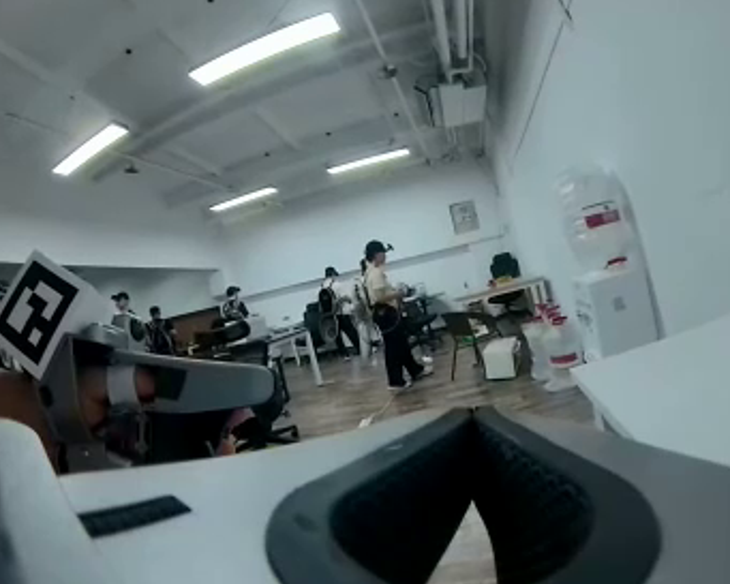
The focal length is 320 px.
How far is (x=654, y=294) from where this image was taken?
1.024 metres

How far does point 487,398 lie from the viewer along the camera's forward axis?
7.768 ft

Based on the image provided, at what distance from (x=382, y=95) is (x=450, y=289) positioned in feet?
9.764

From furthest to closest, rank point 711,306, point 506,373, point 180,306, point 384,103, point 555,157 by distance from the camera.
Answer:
point 180,306 > point 384,103 > point 506,373 > point 555,157 > point 711,306

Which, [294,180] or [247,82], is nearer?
[247,82]

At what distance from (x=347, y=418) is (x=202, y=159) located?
14.382ft

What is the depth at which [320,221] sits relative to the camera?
543.1 centimetres

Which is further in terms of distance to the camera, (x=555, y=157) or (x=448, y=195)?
(x=448, y=195)

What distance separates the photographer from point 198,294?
618.9 cm

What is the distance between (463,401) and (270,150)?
4.620m

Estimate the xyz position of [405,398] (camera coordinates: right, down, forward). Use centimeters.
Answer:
(34.2, 99.6, 299.5)

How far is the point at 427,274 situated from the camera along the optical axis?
16.240ft

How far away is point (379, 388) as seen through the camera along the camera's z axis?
3.549m

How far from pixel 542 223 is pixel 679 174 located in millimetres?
2152

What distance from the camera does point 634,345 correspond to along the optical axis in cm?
108.2

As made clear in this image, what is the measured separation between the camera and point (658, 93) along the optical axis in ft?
2.084

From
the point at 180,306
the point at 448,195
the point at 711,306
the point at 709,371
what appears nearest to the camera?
the point at 709,371

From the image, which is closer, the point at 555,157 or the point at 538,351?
the point at 555,157

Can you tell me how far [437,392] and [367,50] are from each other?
3540 millimetres

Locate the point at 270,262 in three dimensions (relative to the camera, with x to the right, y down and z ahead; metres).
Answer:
(-1.621, -0.489, 5.769)

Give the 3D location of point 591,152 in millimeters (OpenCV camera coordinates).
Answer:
(1134, -718, 1281)

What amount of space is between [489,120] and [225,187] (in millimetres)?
4354

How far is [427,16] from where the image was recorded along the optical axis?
234.9 centimetres
